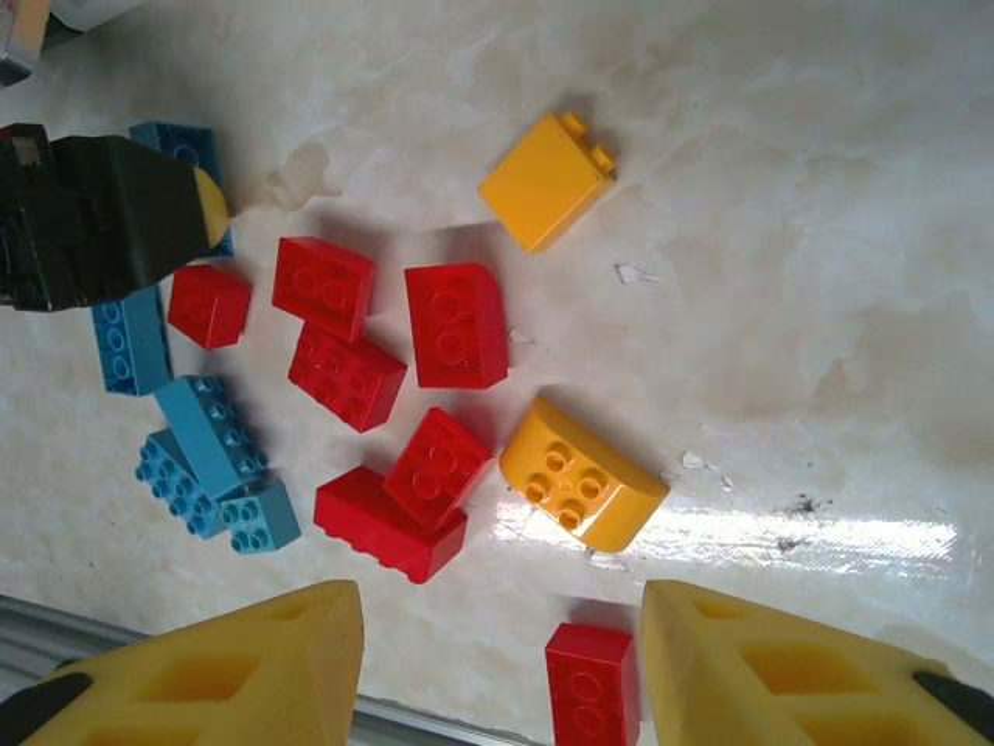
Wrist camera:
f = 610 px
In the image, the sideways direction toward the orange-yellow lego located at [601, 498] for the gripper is right.
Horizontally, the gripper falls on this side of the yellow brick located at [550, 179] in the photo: left
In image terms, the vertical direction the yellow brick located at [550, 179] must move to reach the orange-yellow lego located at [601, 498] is down.
